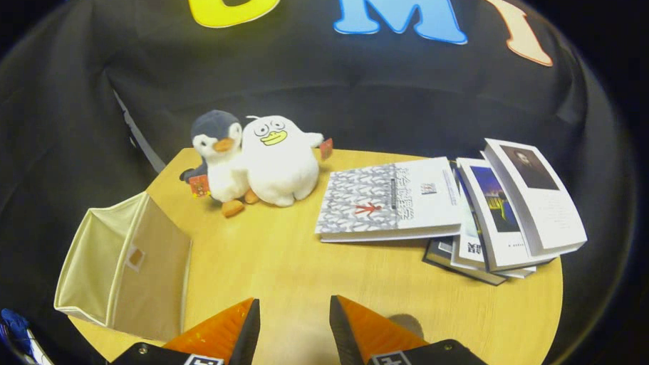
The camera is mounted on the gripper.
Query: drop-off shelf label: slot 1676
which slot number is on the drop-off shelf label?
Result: The drop-off shelf label says slot 1676.
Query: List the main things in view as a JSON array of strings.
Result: ["penguin plush", "white duck plush", "books", "cream fabric storage box", "wooden table", "black cloth", "colored letters", "orange and black gripper fingers"]
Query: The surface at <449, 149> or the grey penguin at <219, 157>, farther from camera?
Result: the surface at <449, 149>
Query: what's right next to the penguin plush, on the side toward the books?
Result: The white duck plush is right next to the penguin.
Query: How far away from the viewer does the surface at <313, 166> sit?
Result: approximately 46.9 centimetres
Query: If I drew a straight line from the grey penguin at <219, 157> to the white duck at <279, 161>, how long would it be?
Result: approximately 11.9 centimetres
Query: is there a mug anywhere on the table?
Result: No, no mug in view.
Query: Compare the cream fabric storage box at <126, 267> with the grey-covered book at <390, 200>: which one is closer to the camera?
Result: the cream fabric storage box
